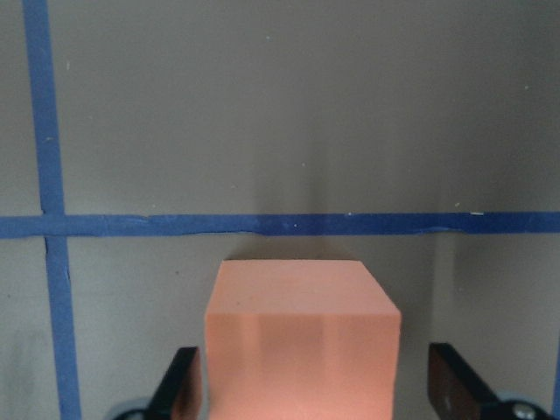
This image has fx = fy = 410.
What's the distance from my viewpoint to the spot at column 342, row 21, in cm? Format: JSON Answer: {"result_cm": 16.8}
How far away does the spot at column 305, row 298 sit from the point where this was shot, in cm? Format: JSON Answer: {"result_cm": 13.8}
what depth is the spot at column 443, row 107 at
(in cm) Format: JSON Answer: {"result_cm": 17.5}
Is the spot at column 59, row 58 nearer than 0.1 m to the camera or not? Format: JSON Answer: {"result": false}
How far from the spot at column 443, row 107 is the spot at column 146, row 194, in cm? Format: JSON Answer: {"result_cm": 13.4}
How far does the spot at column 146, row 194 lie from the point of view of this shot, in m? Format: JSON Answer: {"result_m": 0.178}
